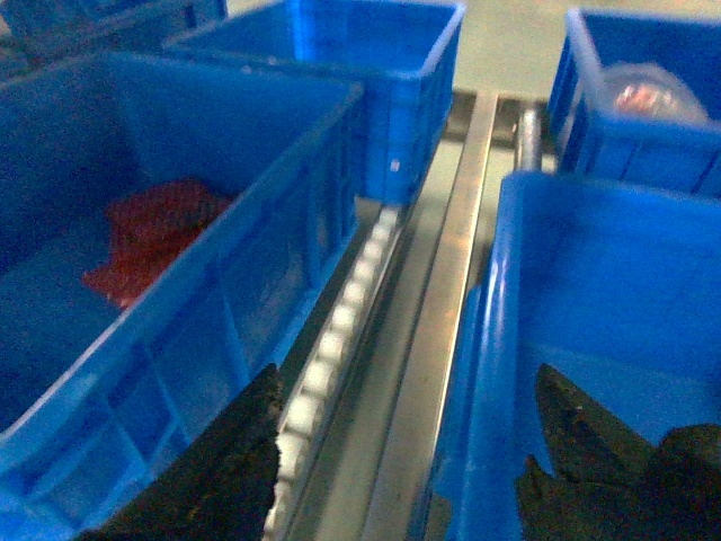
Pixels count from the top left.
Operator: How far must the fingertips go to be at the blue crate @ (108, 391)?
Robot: 15.0 cm
